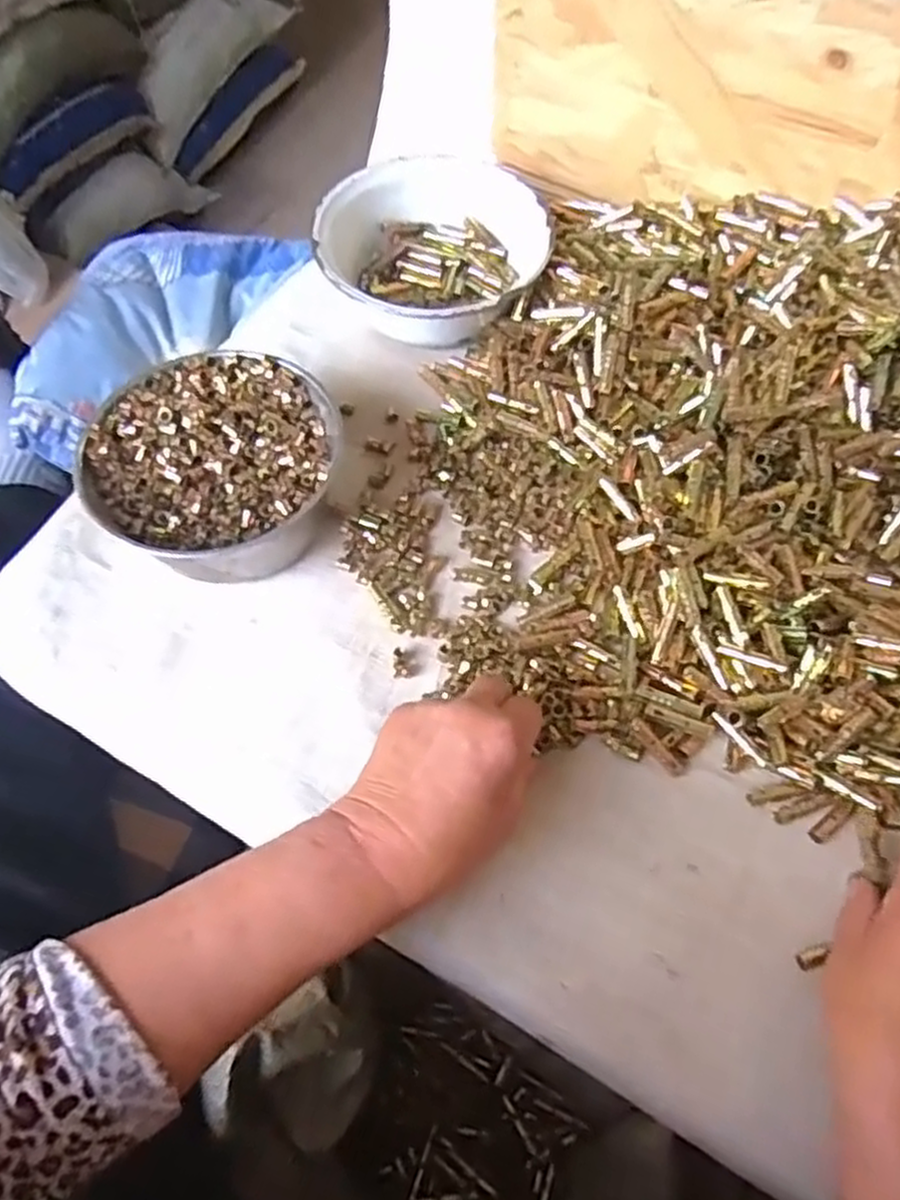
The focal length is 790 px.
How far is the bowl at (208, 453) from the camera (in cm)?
51.9
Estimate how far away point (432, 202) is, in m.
0.594
